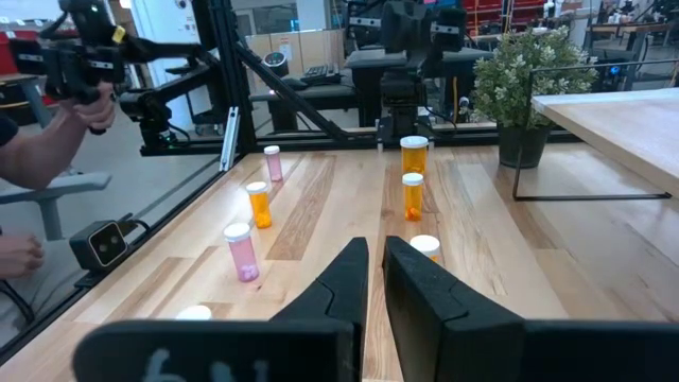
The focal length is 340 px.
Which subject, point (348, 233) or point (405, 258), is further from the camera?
point (348, 233)

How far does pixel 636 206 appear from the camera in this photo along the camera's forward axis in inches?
18.09

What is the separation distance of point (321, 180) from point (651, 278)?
46.0 centimetres

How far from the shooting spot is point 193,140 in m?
0.87

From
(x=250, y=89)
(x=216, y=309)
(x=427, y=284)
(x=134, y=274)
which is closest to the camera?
(x=427, y=284)

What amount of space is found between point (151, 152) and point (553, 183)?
2.867 feet

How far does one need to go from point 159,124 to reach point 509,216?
2.593 ft

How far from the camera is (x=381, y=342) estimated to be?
0.29 metres

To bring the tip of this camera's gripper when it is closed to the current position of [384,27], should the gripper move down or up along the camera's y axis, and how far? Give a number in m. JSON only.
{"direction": "up", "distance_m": 0.269}

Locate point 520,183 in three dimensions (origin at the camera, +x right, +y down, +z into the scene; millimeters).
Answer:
(283, -16, 553)

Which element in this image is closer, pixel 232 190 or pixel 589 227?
pixel 589 227

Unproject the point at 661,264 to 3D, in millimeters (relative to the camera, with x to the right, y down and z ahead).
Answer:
(329, 75, 353)

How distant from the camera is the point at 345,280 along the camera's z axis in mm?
73

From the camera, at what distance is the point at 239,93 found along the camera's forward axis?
74.2 cm

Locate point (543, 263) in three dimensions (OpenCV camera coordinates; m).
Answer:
(0.215, 0.077, 0.369)

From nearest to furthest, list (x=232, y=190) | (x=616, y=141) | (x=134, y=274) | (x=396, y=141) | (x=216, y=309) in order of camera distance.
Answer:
(x=616, y=141) → (x=216, y=309) → (x=134, y=274) → (x=232, y=190) → (x=396, y=141)

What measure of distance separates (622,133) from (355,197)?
344 millimetres

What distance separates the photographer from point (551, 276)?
1.148 feet

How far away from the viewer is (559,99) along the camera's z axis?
0.41m

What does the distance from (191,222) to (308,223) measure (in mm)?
182

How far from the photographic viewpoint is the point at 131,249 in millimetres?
449

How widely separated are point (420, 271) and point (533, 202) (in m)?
0.49

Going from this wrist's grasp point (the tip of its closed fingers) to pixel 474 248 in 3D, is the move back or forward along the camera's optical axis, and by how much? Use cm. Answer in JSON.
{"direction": "forward", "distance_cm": 29.5}

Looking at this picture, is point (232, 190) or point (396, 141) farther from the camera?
point (396, 141)

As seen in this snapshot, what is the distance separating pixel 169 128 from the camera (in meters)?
0.86

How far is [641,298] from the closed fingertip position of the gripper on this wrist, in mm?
343

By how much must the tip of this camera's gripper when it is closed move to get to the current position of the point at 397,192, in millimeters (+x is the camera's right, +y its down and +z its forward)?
(73, -19, 446)
